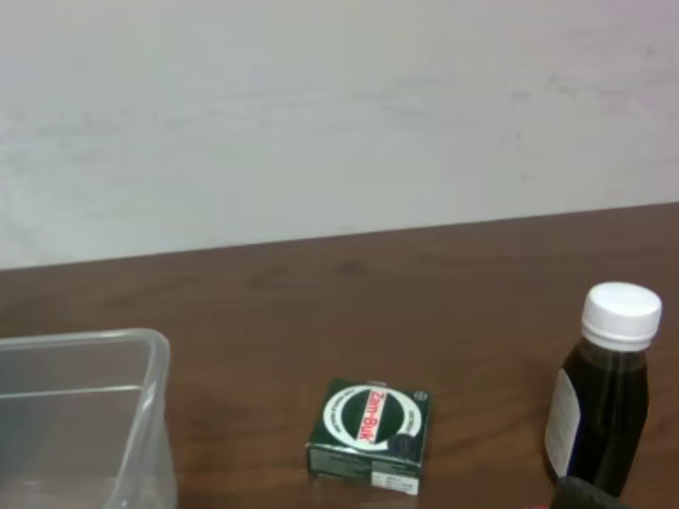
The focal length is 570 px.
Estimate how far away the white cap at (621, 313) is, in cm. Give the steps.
Real span ≈ 3.1 cm
Edge pixels: (621, 283), (621, 350)
Span in the image = 350 - 283 = 67 px
Depth = focal length × real span / span in the image = 570 × 3.1 / 67 = 26.4 cm
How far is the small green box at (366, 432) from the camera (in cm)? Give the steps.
Real span ≈ 6.0 cm
Edge pixels: (317, 423), (425, 444)
Span in the image = √((425 - 317)² + (444 - 423)²) = 110 px
Depth = focal length × real span / span in the image = 570 × 6.0 / 110 = 31.1 cm
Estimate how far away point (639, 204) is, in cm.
60.8
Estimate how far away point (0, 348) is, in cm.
29.2
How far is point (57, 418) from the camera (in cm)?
31.6
